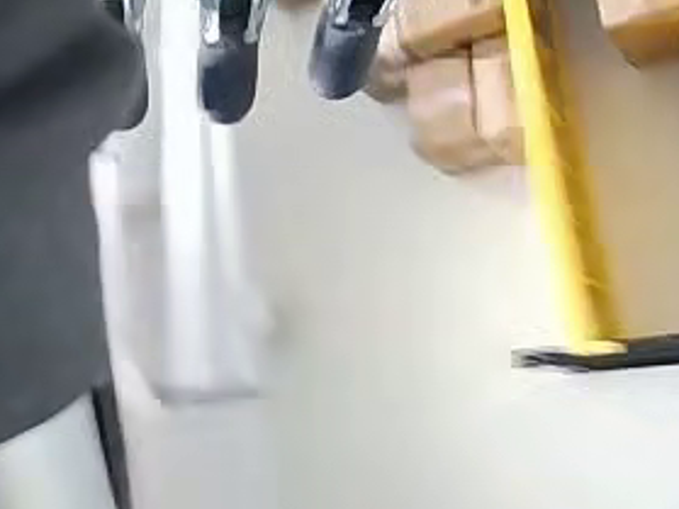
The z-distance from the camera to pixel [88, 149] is 0.057 m.
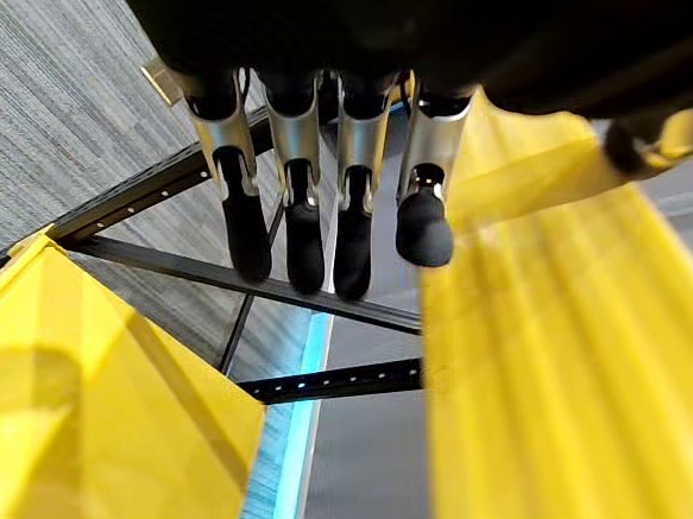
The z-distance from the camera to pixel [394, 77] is 0.086 m.
